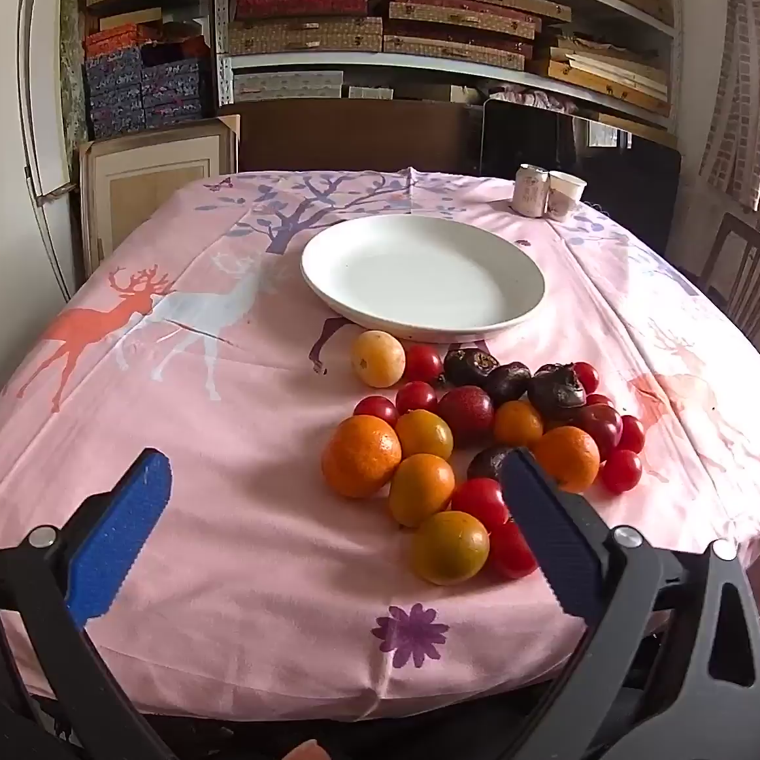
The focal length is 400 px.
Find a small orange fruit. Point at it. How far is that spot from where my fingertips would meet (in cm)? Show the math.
Where the fingertips would meet: pixel (333, 445), depth ≈ 13.1 cm
Small orange fruit: pixel (364, 451), depth ≈ 20.5 cm
Forward = object depth - fingertip depth = 20.5 - 13.1 = 7.4 cm
Right of the fingertips ≈ 1.6 cm
Down from the fingertips ≈ 2.3 cm
Total distance = √(forward² + right² + down²) = √(7.4² + 1.6² + 2.3²) = 7.9 cm
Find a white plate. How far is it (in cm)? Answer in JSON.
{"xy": [414, 277], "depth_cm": 43.3}
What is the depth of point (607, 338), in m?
0.353
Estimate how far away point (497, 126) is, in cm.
117.1
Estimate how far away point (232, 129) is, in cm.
123.1
